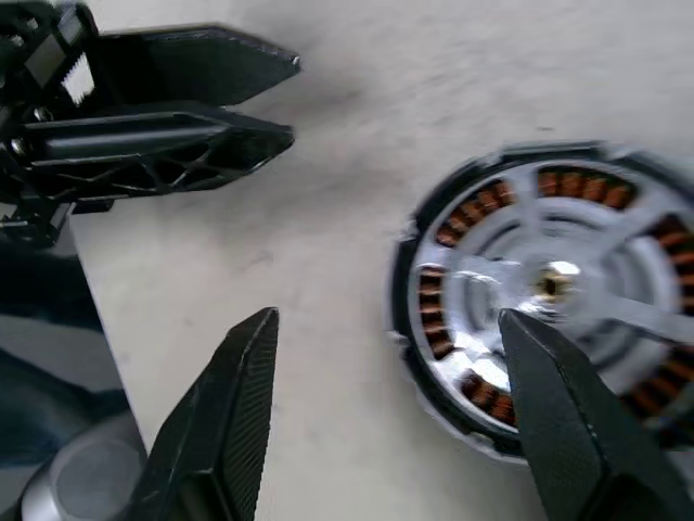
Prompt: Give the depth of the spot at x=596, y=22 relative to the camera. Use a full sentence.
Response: The camera is separated from the spot at x=596, y=22 by 14.1 centimeters.

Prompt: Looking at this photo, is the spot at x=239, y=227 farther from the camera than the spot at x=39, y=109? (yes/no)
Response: yes

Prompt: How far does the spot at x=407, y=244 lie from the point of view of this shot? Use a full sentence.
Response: The distance from the camera to the spot at x=407, y=244 is 13.3 centimeters.

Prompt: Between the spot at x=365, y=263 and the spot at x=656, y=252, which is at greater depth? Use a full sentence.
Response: Of the two, the spot at x=365, y=263 and the spot at x=656, y=252, the farther is the spot at x=365, y=263.

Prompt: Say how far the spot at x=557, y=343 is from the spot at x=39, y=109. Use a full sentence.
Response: Taking depth into account, the spot at x=557, y=343 and the spot at x=39, y=109 are 14.3 centimeters apart.

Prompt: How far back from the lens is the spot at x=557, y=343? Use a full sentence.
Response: The camera's distance to the spot at x=557, y=343 comes out to 8.3 centimeters.

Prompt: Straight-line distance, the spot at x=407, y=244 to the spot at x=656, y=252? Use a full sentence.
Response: The vector from the spot at x=407, y=244 to the spot at x=656, y=252 has a length of 6.4 centimeters.

